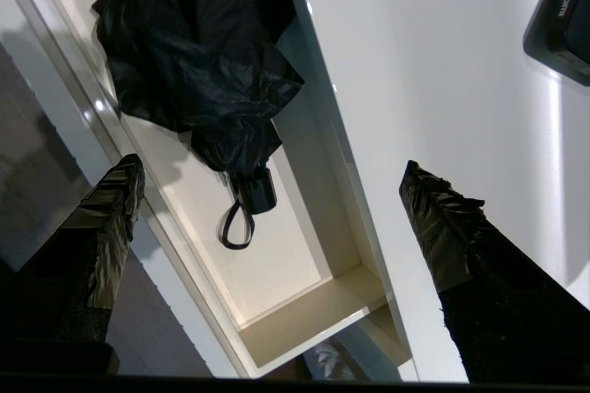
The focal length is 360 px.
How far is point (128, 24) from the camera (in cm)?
24.6
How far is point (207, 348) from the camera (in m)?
0.30
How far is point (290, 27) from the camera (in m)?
0.31
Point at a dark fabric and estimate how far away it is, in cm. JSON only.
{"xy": [205, 77], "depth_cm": 23.3}
